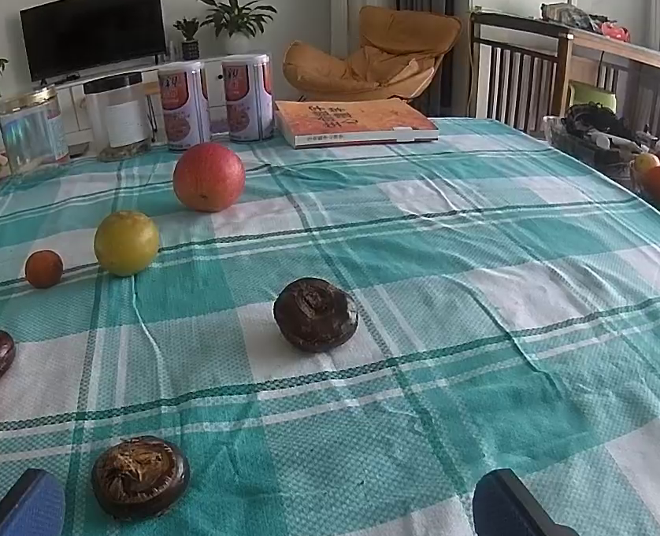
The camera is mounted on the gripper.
Input: Please report the distance between the lens and the surface at (273, 110). In cm, please.
Output: 69.3
Input: What distance separates the surface at (385, 34) from the camera? In cm, please.
Output: 232.1
Input: How far is the surface at (9, 221) from me, looking through this camera? In cm, please.
Output: 45.4
Input: what depth is the surface at (450, 109) at
In cm, please.
Output: 252.9
